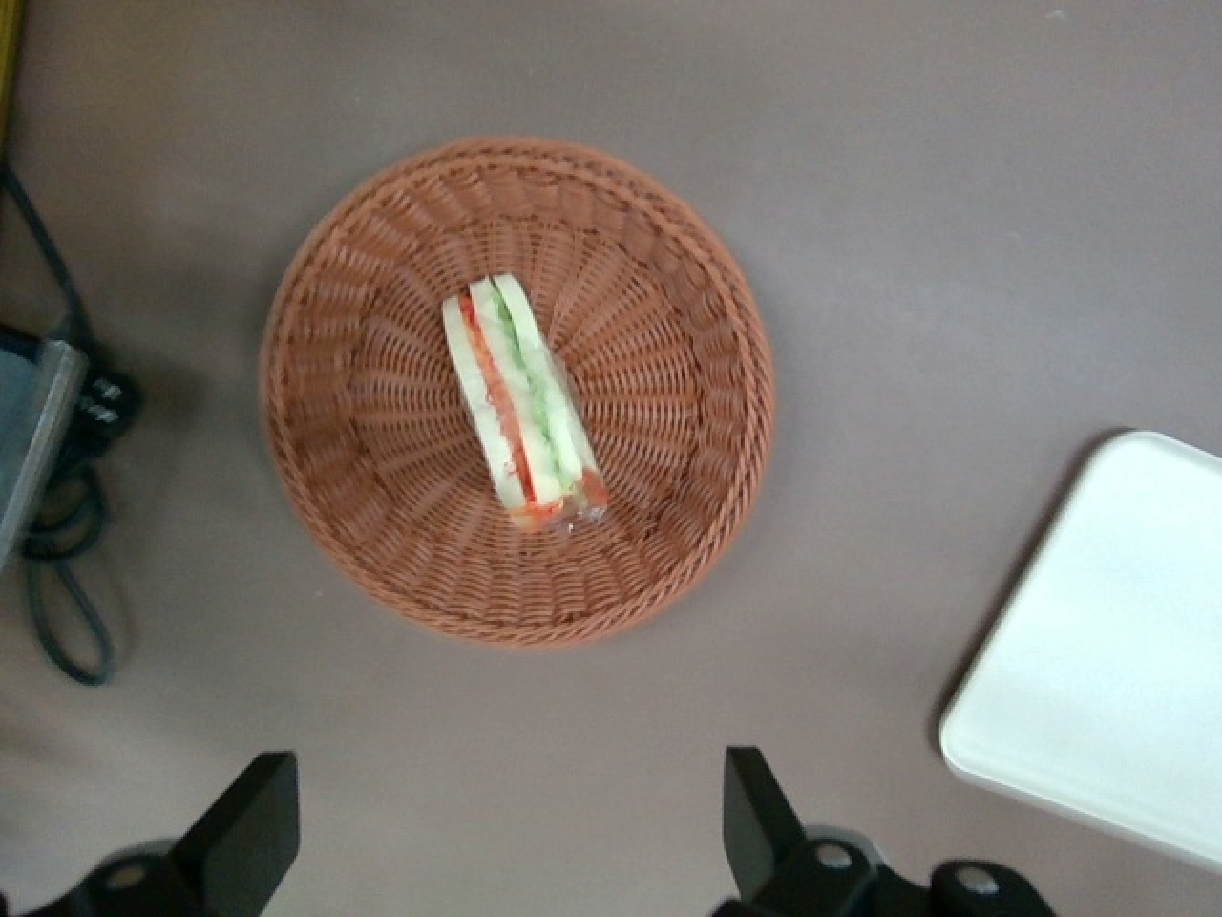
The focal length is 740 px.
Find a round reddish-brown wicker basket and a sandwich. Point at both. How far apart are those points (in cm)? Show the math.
Round reddish-brown wicker basket: pixel (365, 325), depth ≈ 45.2 cm
Sandwich: pixel (520, 423), depth ≈ 37.2 cm
Difference across the image ≈ 12.3 cm
Depth difference = 45.2 - 37.2 = 8.0 cm
Total distance = √(difference across the image² + depth difference²) = √(12.3² + 8.0²) = 14.7 cm
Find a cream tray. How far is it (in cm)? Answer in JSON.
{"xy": [1117, 669], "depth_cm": 51.1}
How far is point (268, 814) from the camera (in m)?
0.128
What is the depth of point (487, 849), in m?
0.557
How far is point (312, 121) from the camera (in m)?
0.440
